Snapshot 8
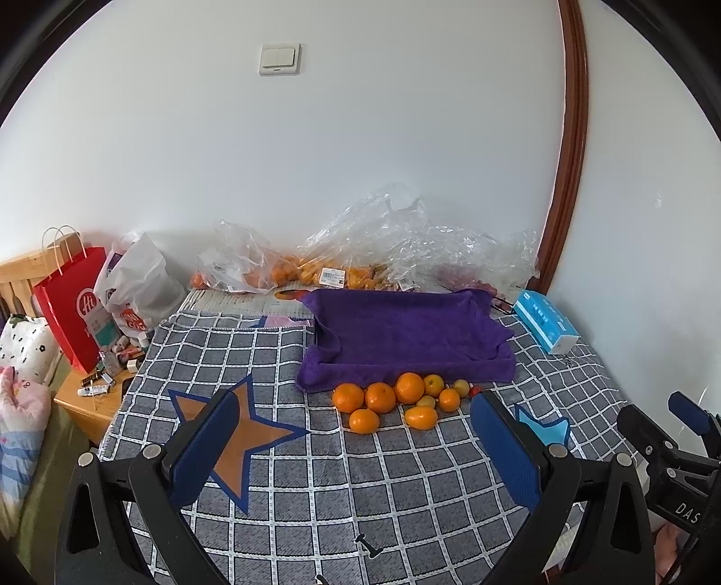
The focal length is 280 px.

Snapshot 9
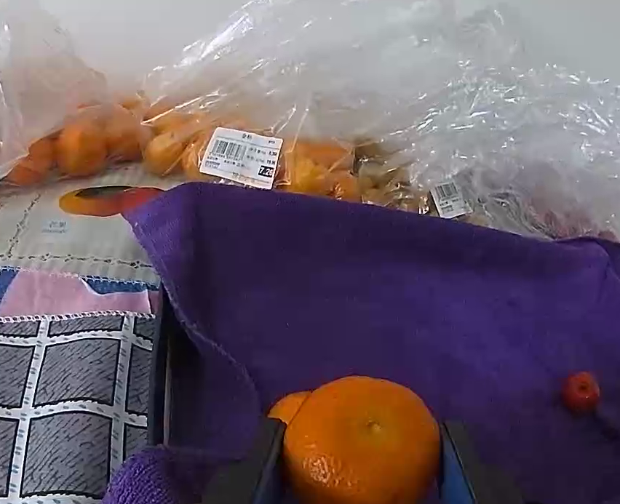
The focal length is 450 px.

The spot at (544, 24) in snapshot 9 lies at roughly 37.2 centimetres from the camera.
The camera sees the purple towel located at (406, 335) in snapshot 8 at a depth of 48.0 centimetres.
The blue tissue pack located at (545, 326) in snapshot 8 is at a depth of 47.2 centimetres.
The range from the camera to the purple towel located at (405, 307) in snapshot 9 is 24.7 centimetres.
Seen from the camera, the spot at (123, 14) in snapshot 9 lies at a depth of 32.1 centimetres.
